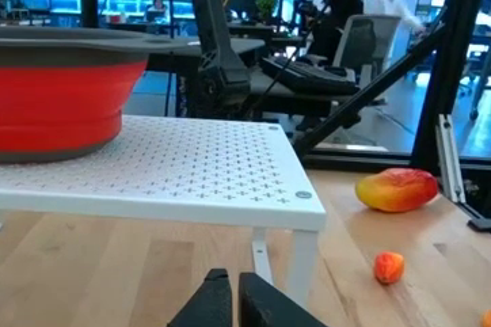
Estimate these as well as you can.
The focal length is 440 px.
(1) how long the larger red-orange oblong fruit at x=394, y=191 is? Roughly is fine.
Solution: 11 centimeters
